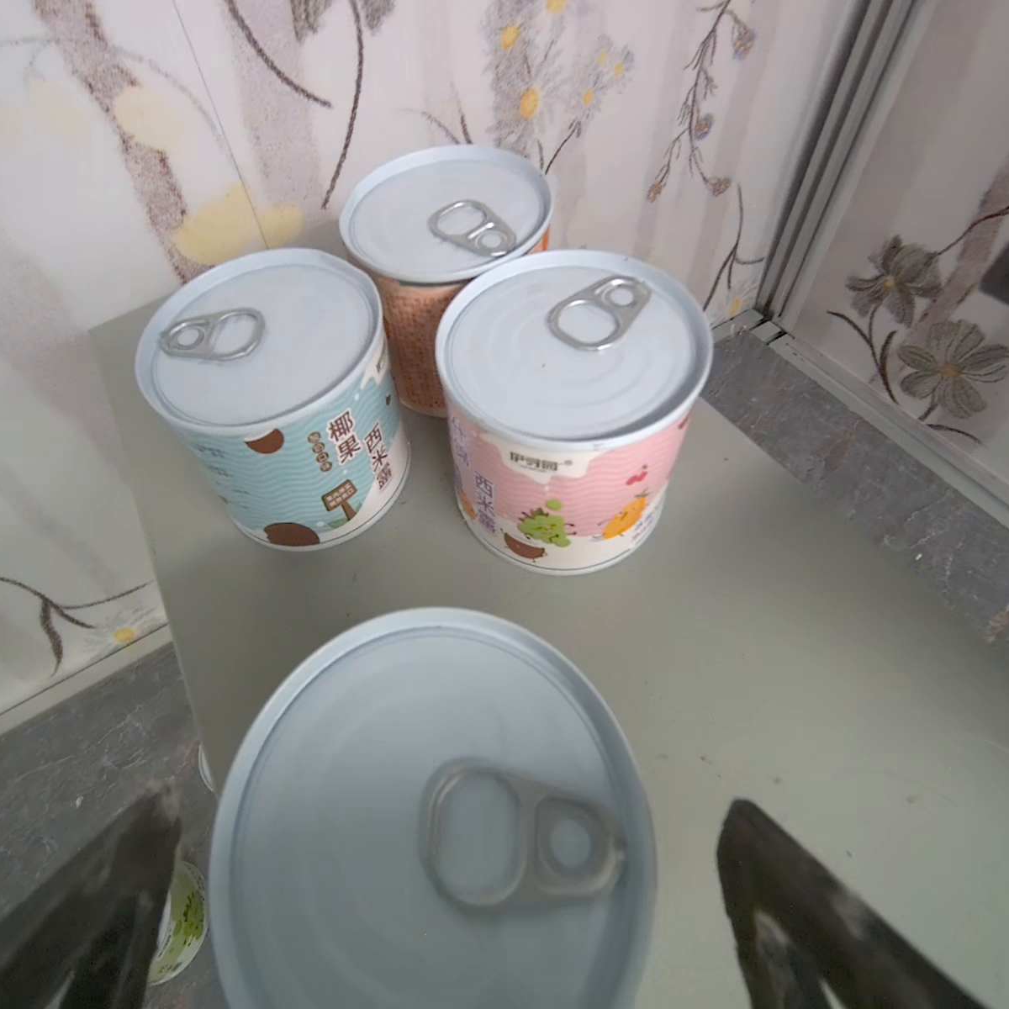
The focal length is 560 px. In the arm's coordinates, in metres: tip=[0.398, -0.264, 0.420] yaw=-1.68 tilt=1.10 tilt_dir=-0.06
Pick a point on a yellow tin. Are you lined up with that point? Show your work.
Yellow tin: at (431, 812)
Going straight down, the gripper lands at: (442, 828)
Error right in the image ≈ -0.002 m
Error up in the image ≈ 0.003 m
Image right, in the arm's axes = (cos(yaw), sin(yaw)) = (cos(-1.68), sin(-1.68)) = (-0.109, -0.994)
Image up, in the arm's axes = (-sin(yaw), cos(yaw)) = (0.994, -0.109)
Move = error right · image right + error up · image up = -0.002 · (-0.109, -0.994) + 0.003 · (0.994, -0.109) = (0.003, 0.002) m
Goal = tip + move = (0.398, -0.264) + (0.003, 0.002) = (0.401, -0.262) m
Distance to move = √(0.003² + 0.002²) = 0.004 m
Lined up (within 0.02 m)? 0.004 < 0.02, so yes
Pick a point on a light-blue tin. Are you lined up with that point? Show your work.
Light-blue tin: at (284, 419)
Going straight down, the gripper lands at: (442, 828)
Error right in the image ≈ -0.041 m
Error up in the image ≈ 0.092 m
Image right, in the arm's axes = (cos(yaw), sin(yaw)) = (cos(-1.68), sin(-1.68)) = (-0.109, -0.994)
Image up, in the arm's axes = (-sin(yaw), cos(yaw)) = (0.994, -0.109)
Move = error right · image right + error up · image up = -0.041 · (-0.109, -0.994) + 0.092 · (0.994, -0.109) = (0.096, 0.031) m
Goal = tip + move = (0.398, -0.264) + (0.096, 0.031) = (0.494, -0.233) m
Distance to move = √(0.096² + 0.031²) = 0.101 m
Lined up (within 0.02 m)? 0.101 ≥ 0.02, so no
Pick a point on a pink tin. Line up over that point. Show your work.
Pink tin: at (572, 419)
Going straight down, the gripper lands at: (442, 828)
Error right in the image ≈ 0.034 m
Error up in the image ≈ 0.085 m
Image right, in the arm's axes = (cos(yaw), sin(yaw)) = (cos(-1.68), sin(-1.68)) = (-0.109, -0.994)
Image up, in the arm's axes = (-sin(yaw), cos(yaw)) = (0.994, -0.109)
Move = error right · image right + error up · image up = 0.034 · (-0.109, -0.994) + 0.085 · (0.994, -0.109) = (0.081, -0.043) m
Goal = tip + move = (0.398, -0.264) + (0.081, -0.043) = (0.479, -0.307) m
Distance to move = √(0.081² + (-0.043)²) = 0.092 m
Lined up before moving (within 0.02 m)? 0.092 ≥ 0.02, so no
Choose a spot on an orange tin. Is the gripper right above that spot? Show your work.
Orange tin: at (431, 261)
Going straight down, the gripper lands at: (442, 828)
Error right in the image ≈ -0.002 m
Error up in the image ≈ 0.153 m
Image right, in the arm's axes = (cos(yaw), sin(yaw)) = (cos(-1.68), sin(-1.68)) = (-0.109, -0.994)
Image up, in the arm's axes = (-sin(yaw), cos(yaw)) = (0.994, -0.109)
Move = error right · image right + error up · image up = -0.002 · (-0.109, -0.994) + 0.153 · (0.994, -0.109) = (0.152, -0.015) m
Goal = tip + move = (0.398, -0.264) + (0.152, -0.015) = (0.550, -0.279) m
Distance to move = √(0.152² + (-0.015)²) = 0.153 m
Lined up (within 0.02 m)? 0.153 ≥ 0.02, so no
